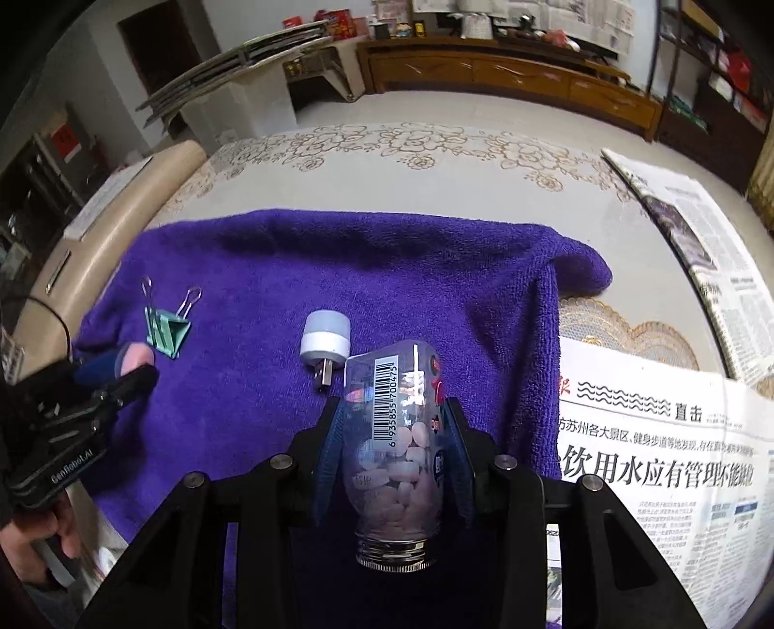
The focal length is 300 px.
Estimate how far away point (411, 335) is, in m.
0.146
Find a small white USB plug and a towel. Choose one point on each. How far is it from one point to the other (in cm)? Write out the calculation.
Small white USB plug: pixel (323, 341), depth ≈ 12.6 cm
Towel: pixel (517, 347), depth ≈ 12.1 cm
Difference across the image ≈ 8.4 cm
Depth difference = 12.6 - 12.1 = 0.5 cm
Total distance = √(difference across the image² + depth difference²) = √(8.4² + 0.5²) = 8.4 cm
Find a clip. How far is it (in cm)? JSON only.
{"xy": [167, 329], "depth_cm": 15.3}
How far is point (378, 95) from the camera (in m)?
1.424
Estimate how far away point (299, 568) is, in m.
0.098
